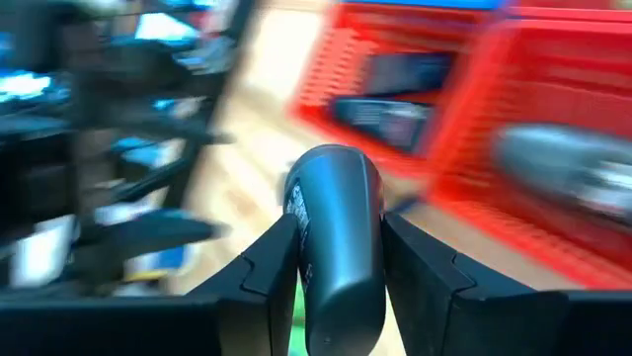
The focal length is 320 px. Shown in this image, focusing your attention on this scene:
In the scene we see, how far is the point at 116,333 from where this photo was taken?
0.035 metres

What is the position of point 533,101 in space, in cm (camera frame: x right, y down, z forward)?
(14.6, -5.0, 21.1)

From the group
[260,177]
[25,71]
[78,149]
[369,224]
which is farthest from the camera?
[260,177]

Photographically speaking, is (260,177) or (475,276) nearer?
(475,276)

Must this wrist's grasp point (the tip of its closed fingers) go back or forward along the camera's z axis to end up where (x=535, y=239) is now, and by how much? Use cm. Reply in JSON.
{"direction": "forward", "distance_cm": 6.6}

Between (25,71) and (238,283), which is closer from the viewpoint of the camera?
(238,283)

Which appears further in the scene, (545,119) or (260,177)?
(260,177)

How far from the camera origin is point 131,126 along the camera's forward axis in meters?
0.175

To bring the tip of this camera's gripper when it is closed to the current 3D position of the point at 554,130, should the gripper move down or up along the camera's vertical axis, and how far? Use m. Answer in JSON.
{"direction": "up", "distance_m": 0.044}

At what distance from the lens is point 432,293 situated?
69 millimetres

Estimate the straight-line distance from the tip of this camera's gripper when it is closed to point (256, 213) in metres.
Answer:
0.327

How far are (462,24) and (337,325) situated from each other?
0.688 feet

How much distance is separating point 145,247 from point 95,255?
2.7cm

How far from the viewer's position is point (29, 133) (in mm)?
170

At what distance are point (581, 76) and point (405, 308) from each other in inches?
7.41

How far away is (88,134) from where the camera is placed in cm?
18.2

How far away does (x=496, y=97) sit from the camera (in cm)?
19.9

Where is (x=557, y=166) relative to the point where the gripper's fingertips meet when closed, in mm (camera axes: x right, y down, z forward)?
(117, -24, 58)

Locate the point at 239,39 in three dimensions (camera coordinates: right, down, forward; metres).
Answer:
(-0.119, -0.219, 0.509)

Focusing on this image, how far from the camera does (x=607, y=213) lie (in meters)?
0.151

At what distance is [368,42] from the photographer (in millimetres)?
313

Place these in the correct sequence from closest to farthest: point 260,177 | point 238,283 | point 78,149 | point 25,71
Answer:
point 238,283 → point 25,71 → point 78,149 → point 260,177

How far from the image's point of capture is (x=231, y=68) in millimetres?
526

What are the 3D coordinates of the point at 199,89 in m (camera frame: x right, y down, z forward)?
(-0.184, -0.142, 0.518)

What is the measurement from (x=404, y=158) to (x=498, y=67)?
95 millimetres

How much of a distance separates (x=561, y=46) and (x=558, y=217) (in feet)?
0.321

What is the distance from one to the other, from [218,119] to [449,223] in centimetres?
42.4
